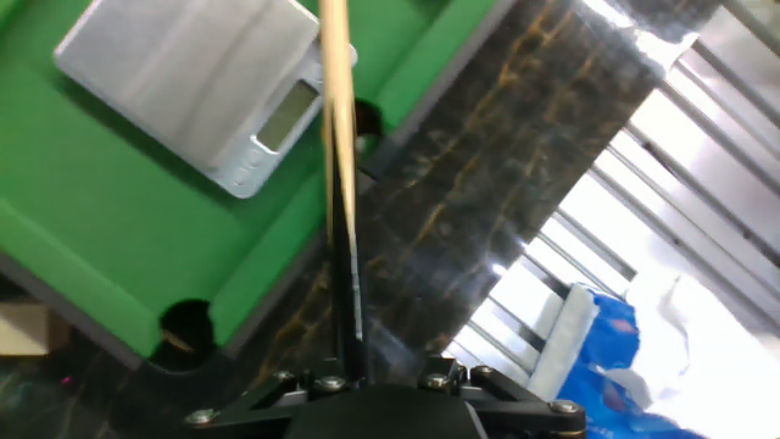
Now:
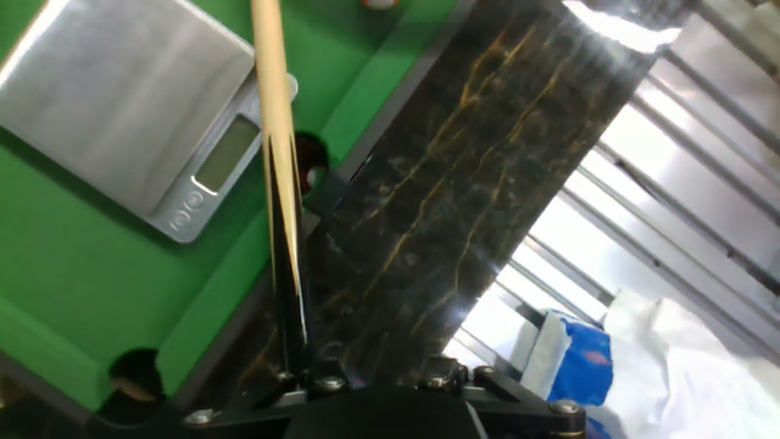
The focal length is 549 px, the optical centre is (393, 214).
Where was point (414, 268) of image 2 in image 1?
[448, 237]
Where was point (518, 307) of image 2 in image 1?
[544, 279]
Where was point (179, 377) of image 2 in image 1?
[230, 327]
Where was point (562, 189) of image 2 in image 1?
[591, 167]
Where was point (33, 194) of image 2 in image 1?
[99, 147]
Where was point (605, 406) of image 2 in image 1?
[630, 370]
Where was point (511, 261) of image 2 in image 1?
[539, 234]
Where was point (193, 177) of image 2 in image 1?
[254, 137]
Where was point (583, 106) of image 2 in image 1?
[615, 89]
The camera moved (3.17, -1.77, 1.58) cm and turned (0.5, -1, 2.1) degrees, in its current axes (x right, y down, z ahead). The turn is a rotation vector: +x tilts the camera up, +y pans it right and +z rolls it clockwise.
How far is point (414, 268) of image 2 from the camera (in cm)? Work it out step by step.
Same point in image 1: (448, 237)
Lens distortion: small
With the camera's turn undone = (448, 237) rotated by (-0.5, 1, -2.1) degrees = (459, 240)
Parallax in x = 459 - 414 = 45 px
Pixels from centre = 459 - 393 = 66 px
Depth = (focal length · move right - pixels from centre · move ahead) / parallax = (549 · 3.17 - 66 · 1.58) / 45 = (1740.33 - 104.28) / 45 = 1636.05 / 45 = 36.4 cm
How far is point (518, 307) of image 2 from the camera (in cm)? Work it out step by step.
Same point in image 1: (544, 279)
Lens distortion: small
With the camera's turn undone = (544, 279) rotated by (-0.5, 1, -2.1) degrees = (557, 278)
Parallax in x = 557 - 518 = 39 px
Pixels from centre = 557 - 393 = 164 px
Depth = (focal length · move right - pixels from centre · move ahead) / parallax = (549 · 3.17 - 164 · 1.58) / 39 = (1740.33 - 259.12) / 39 = 1481.21 / 39 = 38.0 cm
